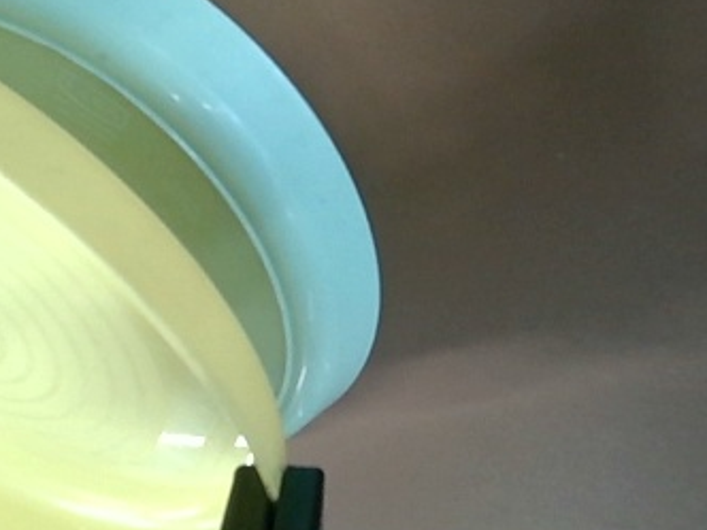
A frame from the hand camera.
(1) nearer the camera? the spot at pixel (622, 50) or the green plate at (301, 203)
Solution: That's the spot at pixel (622, 50).
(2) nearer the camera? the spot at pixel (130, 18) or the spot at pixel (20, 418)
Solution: That's the spot at pixel (130, 18).
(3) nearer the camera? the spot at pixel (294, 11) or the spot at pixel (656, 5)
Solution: That's the spot at pixel (656, 5).
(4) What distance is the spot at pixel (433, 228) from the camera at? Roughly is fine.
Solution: It's 195 mm away.
